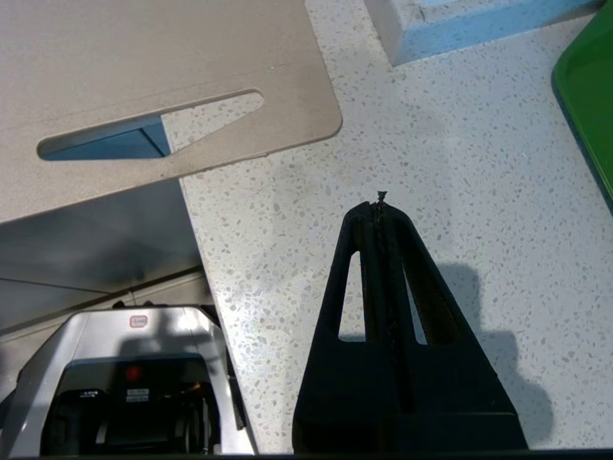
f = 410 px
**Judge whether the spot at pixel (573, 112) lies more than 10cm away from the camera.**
Yes.

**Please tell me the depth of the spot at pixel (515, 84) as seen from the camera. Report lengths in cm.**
I'd say 30.8cm.

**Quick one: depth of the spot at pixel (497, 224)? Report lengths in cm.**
Approximately 28.0cm.

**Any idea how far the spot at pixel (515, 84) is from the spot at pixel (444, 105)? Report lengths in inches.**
Somewhere around 2.5in.

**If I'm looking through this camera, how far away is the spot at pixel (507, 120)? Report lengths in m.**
Depth: 0.300m.

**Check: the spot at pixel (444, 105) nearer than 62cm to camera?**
Yes.

